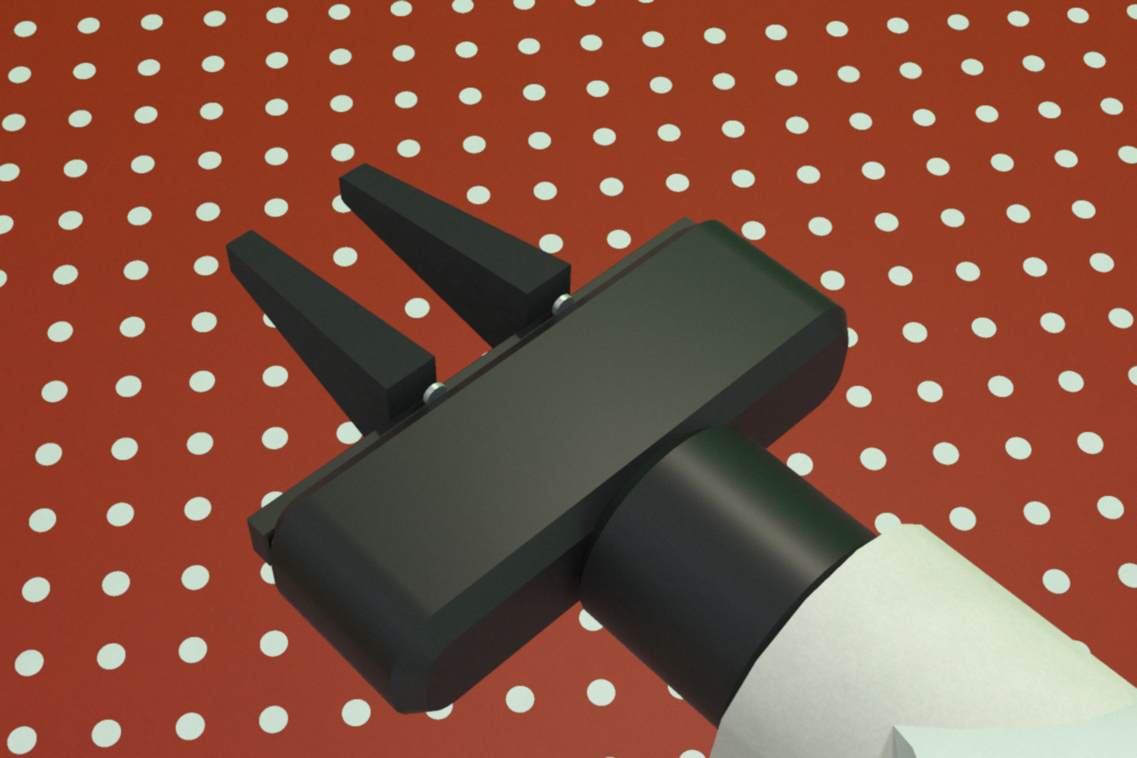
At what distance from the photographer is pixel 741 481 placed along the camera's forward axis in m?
0.285

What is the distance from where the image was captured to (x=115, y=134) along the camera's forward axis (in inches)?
54.60

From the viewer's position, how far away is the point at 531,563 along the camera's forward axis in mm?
285

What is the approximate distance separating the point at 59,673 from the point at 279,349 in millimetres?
299

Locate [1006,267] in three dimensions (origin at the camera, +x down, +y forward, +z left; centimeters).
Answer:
(-9.1, 132.5, -35.8)

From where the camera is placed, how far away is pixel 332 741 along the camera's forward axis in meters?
1.095

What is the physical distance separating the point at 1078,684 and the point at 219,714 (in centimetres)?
92.4

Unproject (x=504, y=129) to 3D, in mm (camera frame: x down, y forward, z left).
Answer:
(-216, 1398, 56)

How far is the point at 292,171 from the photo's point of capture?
53.84 inches

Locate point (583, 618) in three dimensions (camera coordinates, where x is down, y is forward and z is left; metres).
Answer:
(0.170, 1.148, -0.010)

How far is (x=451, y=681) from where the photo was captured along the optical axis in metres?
0.286

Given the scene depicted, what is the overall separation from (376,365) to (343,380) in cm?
1.5

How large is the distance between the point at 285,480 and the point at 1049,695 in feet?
3.263

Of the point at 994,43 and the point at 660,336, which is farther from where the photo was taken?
the point at 994,43

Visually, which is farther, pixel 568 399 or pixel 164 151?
pixel 164 151

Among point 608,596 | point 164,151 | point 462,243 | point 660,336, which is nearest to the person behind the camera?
point 608,596

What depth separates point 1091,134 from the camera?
1.406 meters

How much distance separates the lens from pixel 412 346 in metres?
0.315

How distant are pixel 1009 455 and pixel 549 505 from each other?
0.996m

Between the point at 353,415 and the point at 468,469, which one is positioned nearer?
the point at 468,469

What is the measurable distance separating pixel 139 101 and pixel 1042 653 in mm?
1265

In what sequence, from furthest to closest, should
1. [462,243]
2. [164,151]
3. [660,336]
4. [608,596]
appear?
[164,151] → [462,243] → [660,336] → [608,596]

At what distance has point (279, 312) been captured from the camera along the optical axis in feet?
1.106
